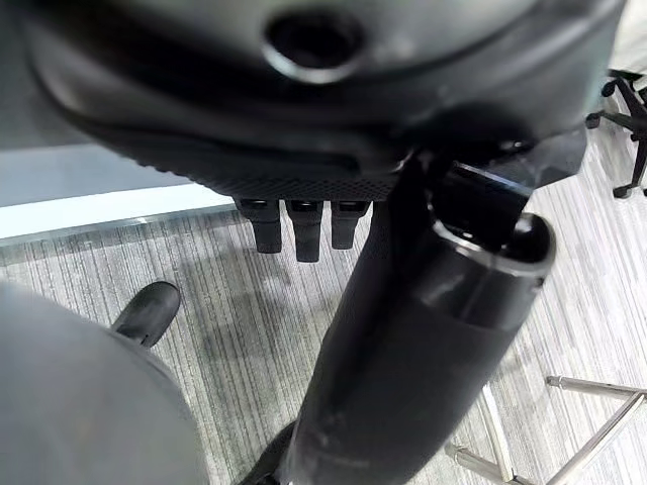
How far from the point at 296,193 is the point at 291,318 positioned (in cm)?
57.1

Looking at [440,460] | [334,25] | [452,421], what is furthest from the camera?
[440,460]

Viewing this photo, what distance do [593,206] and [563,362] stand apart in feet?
1.83

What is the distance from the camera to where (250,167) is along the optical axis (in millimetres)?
62

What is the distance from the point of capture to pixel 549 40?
42 millimetres

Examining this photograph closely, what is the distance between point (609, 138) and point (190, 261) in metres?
1.54

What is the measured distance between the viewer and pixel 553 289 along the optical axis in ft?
3.06

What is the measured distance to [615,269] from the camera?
109.2 centimetres

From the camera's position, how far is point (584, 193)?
3.488ft

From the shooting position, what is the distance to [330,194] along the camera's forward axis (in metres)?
0.07

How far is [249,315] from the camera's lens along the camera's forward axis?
23.23 inches

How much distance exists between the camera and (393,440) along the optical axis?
80mm

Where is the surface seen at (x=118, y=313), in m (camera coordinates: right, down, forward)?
(-0.365, 0.097, 0.513)

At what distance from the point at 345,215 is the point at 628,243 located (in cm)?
149.8

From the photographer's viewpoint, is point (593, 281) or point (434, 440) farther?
point (593, 281)

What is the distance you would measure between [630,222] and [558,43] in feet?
5.18

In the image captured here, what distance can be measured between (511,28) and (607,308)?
1359mm

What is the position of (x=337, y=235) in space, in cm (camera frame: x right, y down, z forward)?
(-0.1, -1.0, 16.4)

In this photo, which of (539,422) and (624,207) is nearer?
(539,422)

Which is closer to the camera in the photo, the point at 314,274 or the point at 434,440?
the point at 434,440

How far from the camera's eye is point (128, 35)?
0.131 ft

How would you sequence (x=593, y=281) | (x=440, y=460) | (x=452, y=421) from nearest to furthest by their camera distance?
(x=452, y=421) < (x=440, y=460) < (x=593, y=281)

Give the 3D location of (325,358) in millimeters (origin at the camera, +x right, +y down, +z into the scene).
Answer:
(-4, 29, 85)
